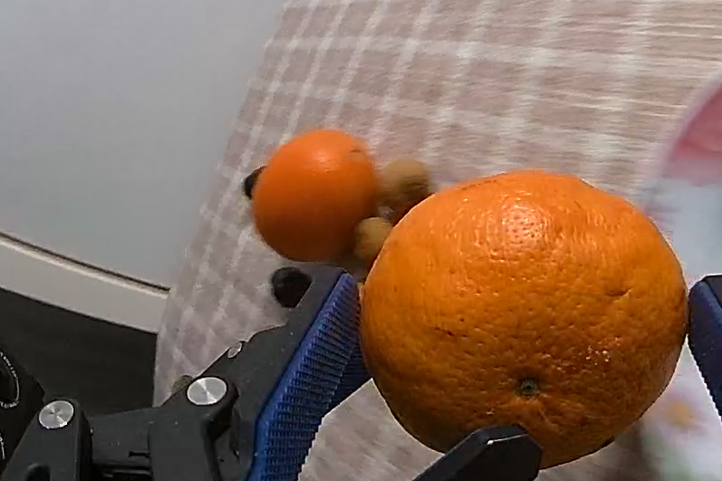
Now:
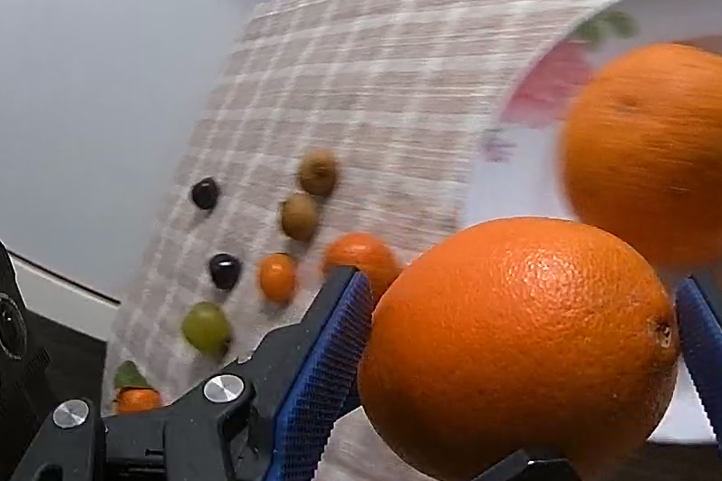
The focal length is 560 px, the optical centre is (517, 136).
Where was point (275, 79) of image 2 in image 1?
[337, 50]
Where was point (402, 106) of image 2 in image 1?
[504, 108]
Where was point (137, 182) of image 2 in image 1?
[181, 160]
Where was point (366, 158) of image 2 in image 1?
[460, 172]
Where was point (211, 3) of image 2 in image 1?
out of view
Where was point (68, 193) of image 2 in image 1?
[105, 181]
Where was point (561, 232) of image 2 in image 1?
moved
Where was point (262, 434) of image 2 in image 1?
on the gripper
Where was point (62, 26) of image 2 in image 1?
out of view
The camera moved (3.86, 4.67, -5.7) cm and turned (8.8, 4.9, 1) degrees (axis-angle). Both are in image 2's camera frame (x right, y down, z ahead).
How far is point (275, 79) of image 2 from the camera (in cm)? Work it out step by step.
Match in image 1: (337, 50)
Lens distortion: too large to triangulate
Depth by eye: about 42.8 cm
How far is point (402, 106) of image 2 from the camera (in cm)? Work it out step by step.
Match in image 1: (504, 108)
Lens distortion: small
Without the rotation = (504, 108) rotated by (-8.8, -4.9, -1) degrees = (456, 195)
Shift in y = 195 - 106 = 89 px
Pixels from centre = 195 - 136 = 59 px
Depth = (focal length * move down - pixels from centre * move ahead) / shift = (560 * 4.67 - 59 * (-5.7)) / 89 = (2615.2 - (-336.3)) / 89 = 2951.5 / 89 = 33.2 cm
